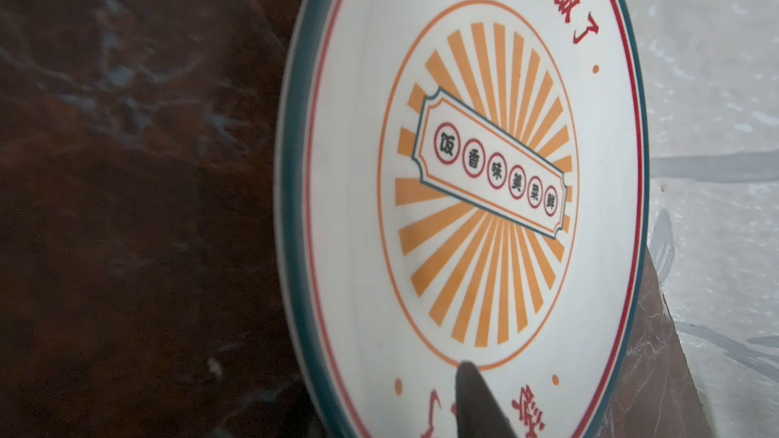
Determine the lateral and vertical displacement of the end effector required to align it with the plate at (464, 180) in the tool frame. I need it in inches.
1 right, 1 up
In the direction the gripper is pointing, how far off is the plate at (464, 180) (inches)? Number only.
2
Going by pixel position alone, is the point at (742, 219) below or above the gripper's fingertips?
above
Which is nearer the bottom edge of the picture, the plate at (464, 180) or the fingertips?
the fingertips
